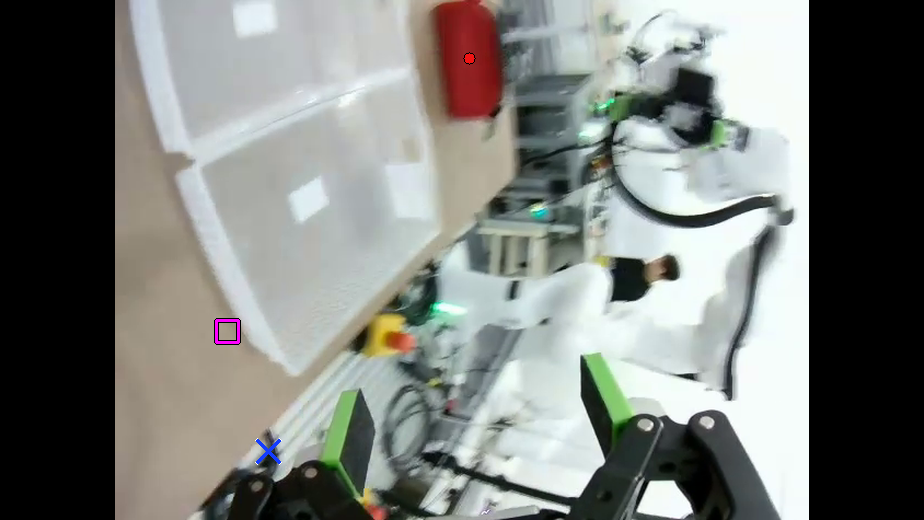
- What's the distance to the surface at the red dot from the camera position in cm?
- 57.9 centimetres
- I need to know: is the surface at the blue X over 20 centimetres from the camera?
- yes
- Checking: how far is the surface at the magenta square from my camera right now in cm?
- 34.1 centimetres
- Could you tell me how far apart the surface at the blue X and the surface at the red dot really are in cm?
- 70.4 centimetres
